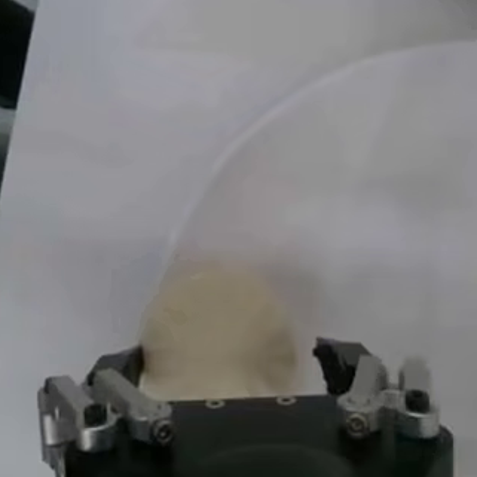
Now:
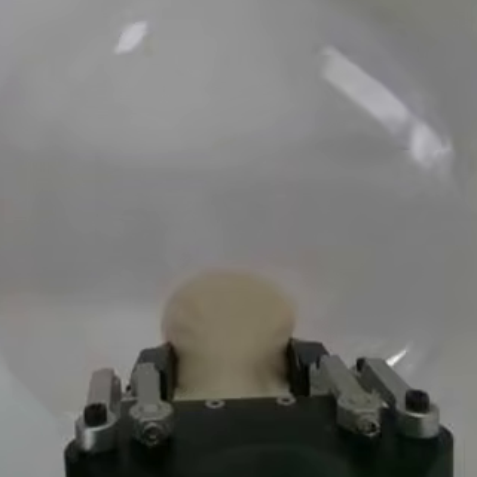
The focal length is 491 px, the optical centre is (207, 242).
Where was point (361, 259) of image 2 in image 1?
out of view
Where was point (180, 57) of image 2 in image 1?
[428, 156]
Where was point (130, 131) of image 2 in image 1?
[356, 250]
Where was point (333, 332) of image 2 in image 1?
out of view
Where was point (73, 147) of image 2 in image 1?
[283, 269]
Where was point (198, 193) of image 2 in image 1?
[446, 336]
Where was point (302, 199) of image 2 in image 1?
out of view
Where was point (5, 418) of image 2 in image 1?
out of view
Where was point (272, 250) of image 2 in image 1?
out of view
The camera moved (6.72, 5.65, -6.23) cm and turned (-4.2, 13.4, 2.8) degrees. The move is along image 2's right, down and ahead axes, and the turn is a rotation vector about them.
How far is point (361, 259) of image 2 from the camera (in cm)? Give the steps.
Match in image 1: out of view, so can't triangulate
Depth ≈ 33.7 cm
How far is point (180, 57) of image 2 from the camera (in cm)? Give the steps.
Match in image 1: (428, 156)
Lens distortion: small
With the camera's turn undone = (428, 156) rotated by (4.2, -13.4, -2.8) degrees = (298, 118)
Shift in x = 298 − 180 = 118 px
Pixels from centre = 298 − 207 = 91 px
Depth = (focal length × move right − pixels from centre × move ahead) ÷ shift = (491 × 6.72 − 91 × (-6.23)) ÷ 118 = (3299.52 − (-566.93)) ÷ 118 = 3866.45 ÷ 118 = 32.8 cm
